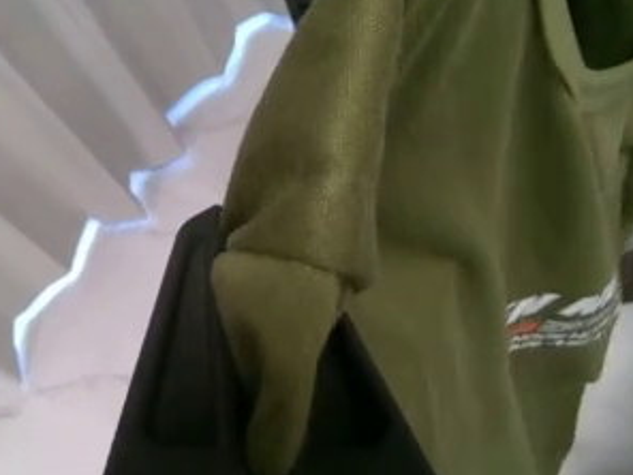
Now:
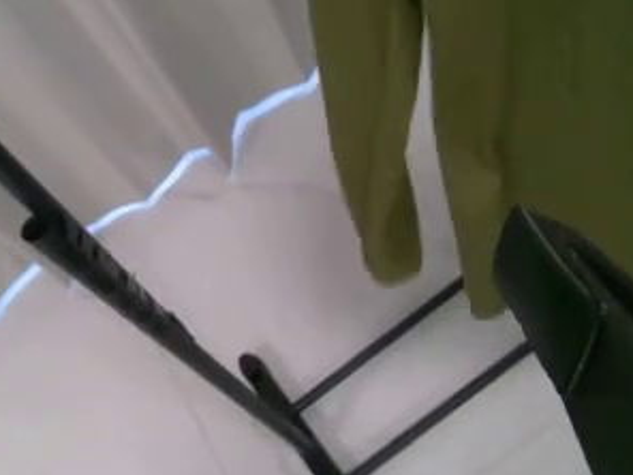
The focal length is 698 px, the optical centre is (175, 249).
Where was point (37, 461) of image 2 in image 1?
out of view
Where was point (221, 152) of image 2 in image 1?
[7, 366]
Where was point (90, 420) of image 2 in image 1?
out of view
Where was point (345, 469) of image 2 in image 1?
out of view
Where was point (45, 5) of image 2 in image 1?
out of view
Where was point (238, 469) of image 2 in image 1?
out of view
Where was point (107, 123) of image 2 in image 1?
out of view
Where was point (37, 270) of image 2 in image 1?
out of view
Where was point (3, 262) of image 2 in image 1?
out of view
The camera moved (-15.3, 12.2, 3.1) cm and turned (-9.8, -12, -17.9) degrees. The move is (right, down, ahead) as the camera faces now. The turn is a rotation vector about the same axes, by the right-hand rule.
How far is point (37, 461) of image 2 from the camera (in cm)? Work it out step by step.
Same point in image 1: out of view, so can't triangulate
Depth ≈ 129.5 cm
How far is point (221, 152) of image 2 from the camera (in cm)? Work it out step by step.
Same point in image 1: (7, 366)
Lens distortion: small
Corrected for the turn = (7, 366) rotated by (9.8, 12, 17.9) degrees = (147, 213)
Shift in x = 147 − 221 = -74 px
Pixels from centre = 147 − 175 = -28 px
Depth = (focal length × move right − pixels from centre × move ahead) ÷ shift = (698 × (-15.3) − (-28) × 3.1) ÷ (-74) = (-10679.4 − (-86.8)) ÷ (-74) = -10592.6 ÷ (-74) = 143.1 cm
